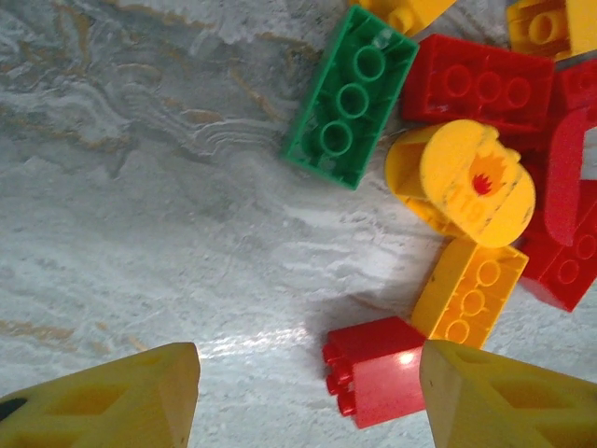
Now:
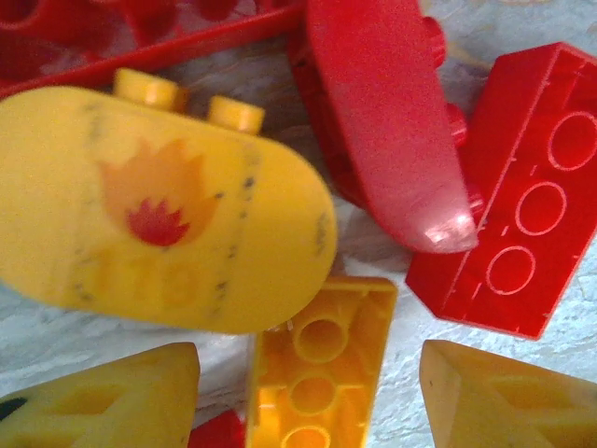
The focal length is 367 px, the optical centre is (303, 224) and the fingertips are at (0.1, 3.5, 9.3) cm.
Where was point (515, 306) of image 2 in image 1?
[565, 291]
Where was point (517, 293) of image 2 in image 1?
[567, 284]
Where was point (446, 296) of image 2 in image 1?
[542, 274]
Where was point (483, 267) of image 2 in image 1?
[558, 266]
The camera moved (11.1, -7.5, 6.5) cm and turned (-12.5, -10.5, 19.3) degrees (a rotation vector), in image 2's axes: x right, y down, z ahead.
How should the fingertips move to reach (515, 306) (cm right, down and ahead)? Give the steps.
Same point in image 1: (565, 291)
Lens distortion: small
Without the rotation = (565, 291) rotated by (12.5, 10.5, -19.3) degrees = (681, 96)
Disparity in y = 96 − 306 = -210 px
Pixels from centre = 96 − 224 = -128 px
Depth = (focal length × move down − pixels from centre × move ahead) ÷ disparity = (367 × (-7.5) − (-128) × 6.5) ÷ (-210) = (-2752.5 − (-832)) ÷ (-210) = -1920.5 ÷ (-210) = 9.1 cm
Right of the camera = (x − centre x) × depth ÷ focal length = (515 − 303) × 9.1 ÷ 367 = 5.3 cm
Down from the camera = (y − centre y) × depth ÷ focal length = (306 − 224) × 9.1 ÷ 367 = 2.0 cm
From the fingertips = (right, down, depth) − fingertips = (5.3, 2.0, 9.1) − (0.1, 3.5, 9.3) = (5.2, -1.5, -0.2) cm
Would the fingertips close on that exact spot? no
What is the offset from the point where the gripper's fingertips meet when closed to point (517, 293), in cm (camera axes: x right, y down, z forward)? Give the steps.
Same point in image 1: (567, 284)
Lens distortion: small
Without the rotation = (567, 284) rotated by (12.5, 10.5, -19.3) degrees = (683, 87)
Disparity in y = 87 − 293 = -206 px
Pixels from centre = 87 − 224 = -137 px
Depth = (focal length × move down − pixels from centre × move ahead) ÷ disparity = (367 × (-7.5) − (-137) × 6.5) ÷ (-206) = (-2752.5 − (-890.5)) ÷ (-206) = -1862 ÷ (-206) = 9.0 cm
Right of the camera = (x − centre x) × depth ÷ focal length = (517 − 303) × 9.0 ÷ 367 = 5.2 cm
Down from the camera = (y − centre y) × depth ÷ focal length = (293 − 224) × 9.0 ÷ 367 = 1.7 cm
From the fingertips = (right, down, depth) − fingertips = (5.2, 1.7, 9.0) − (0.1, 3.5, 9.3) = (5.1, -1.8, -0.3) cm
Would the fingertips close on that exact spot? no
